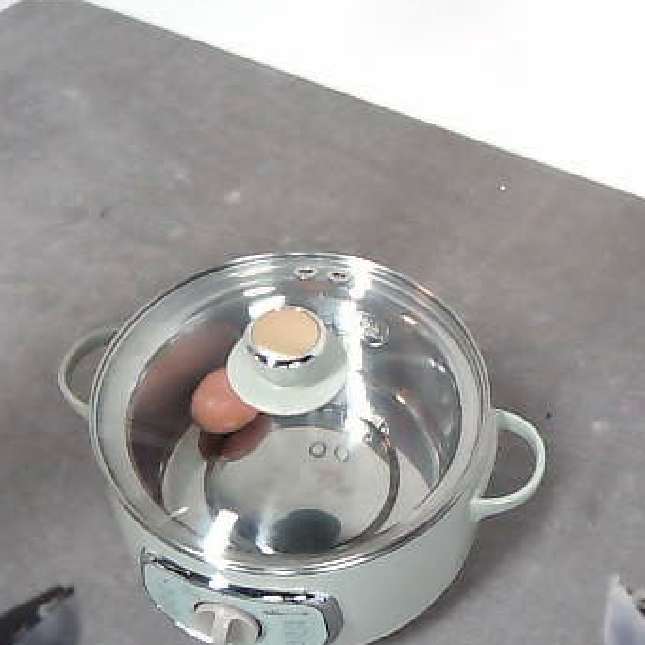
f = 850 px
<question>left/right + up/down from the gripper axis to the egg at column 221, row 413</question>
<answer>Left 9.2 cm, down 11.5 cm.</answer>
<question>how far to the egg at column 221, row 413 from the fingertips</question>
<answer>44.9 cm.</answer>
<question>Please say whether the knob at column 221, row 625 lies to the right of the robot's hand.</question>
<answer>No.</answer>
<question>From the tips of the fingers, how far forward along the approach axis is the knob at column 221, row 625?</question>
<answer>28.8 cm.</answer>
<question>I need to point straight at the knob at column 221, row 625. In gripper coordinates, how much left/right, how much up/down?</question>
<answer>Left 7.6 cm, down 19.2 cm.</answer>
